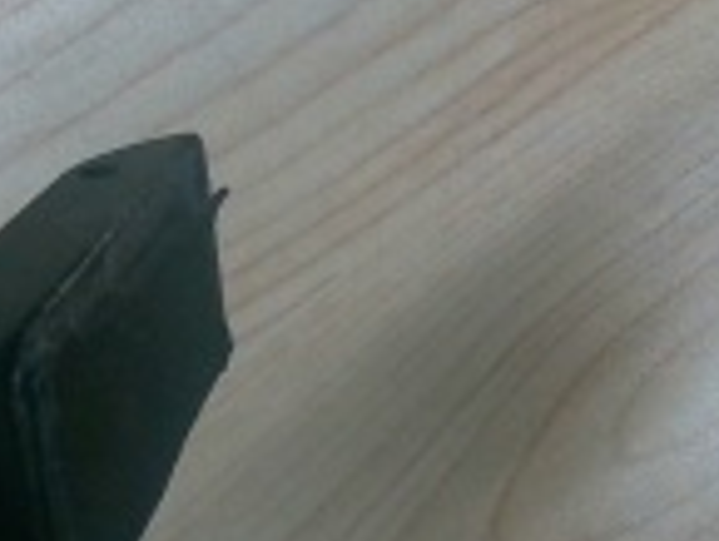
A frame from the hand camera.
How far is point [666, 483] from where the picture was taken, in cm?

15.1cm

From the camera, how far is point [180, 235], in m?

0.099m

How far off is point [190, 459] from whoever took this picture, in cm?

15.5cm

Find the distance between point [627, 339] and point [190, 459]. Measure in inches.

2.5in

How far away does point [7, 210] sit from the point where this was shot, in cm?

15.7cm

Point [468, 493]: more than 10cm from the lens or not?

yes

